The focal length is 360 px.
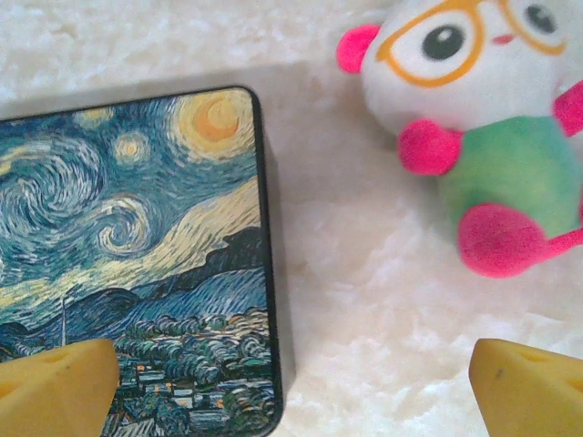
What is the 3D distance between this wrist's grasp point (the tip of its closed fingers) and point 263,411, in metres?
0.079

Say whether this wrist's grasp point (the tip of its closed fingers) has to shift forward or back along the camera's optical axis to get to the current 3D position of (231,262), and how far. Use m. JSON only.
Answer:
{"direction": "forward", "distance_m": 0.080}

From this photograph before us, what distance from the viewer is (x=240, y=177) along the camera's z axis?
0.184 metres

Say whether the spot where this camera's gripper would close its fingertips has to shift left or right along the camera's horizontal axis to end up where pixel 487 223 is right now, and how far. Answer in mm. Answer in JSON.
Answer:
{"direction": "right", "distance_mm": 98}

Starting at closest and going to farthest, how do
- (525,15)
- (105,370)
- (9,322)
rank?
(105,370)
(9,322)
(525,15)

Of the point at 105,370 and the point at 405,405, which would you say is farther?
the point at 405,405

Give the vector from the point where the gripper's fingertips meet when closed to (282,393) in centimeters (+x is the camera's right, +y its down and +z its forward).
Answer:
(-0.5, 4.2, 6.8)

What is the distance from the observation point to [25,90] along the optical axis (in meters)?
0.319

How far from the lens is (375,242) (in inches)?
10.01

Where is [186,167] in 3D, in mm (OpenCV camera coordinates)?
(-55, -29, 188)

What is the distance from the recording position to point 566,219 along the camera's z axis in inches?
7.69

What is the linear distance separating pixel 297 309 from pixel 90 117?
17.5 centimetres

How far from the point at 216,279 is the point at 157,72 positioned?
0.224 m

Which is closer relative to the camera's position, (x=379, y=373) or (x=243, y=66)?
(x=379, y=373)

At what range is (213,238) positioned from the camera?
0.177m

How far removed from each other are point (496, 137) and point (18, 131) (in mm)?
271

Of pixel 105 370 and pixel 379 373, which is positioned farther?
pixel 379 373

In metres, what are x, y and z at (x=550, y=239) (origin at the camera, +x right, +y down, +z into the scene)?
(0.144, 0.010, 0.197)

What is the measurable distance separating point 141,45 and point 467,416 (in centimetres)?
38.5

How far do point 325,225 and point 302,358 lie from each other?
0.093 m

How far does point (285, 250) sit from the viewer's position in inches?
10.22

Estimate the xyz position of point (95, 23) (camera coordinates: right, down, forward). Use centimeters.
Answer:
(-18.3, -18.6, 33.0)

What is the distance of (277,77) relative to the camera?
295mm

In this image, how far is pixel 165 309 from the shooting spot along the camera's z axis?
0.171m

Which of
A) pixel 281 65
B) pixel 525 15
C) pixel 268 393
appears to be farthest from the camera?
pixel 281 65

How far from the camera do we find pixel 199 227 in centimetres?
17.9

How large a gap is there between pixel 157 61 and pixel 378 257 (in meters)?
0.251
